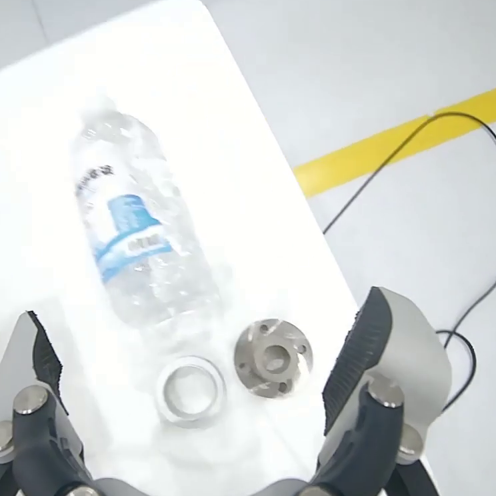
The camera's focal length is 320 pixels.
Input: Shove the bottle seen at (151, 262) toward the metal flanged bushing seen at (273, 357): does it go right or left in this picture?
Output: right
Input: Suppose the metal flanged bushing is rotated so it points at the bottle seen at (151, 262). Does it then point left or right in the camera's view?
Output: left
